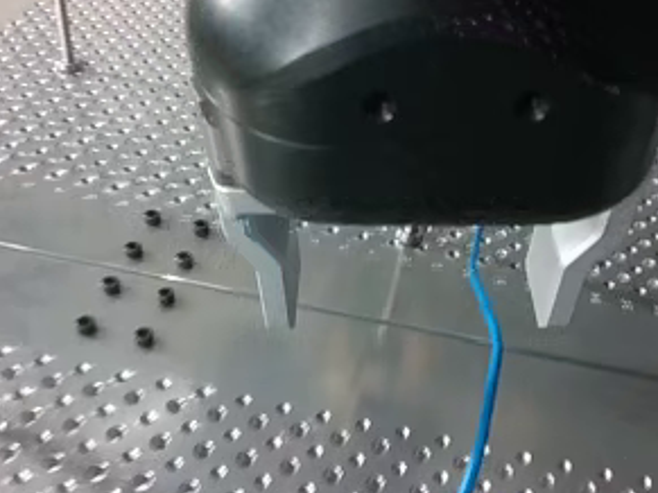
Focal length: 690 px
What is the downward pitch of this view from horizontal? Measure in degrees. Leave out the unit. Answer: 41
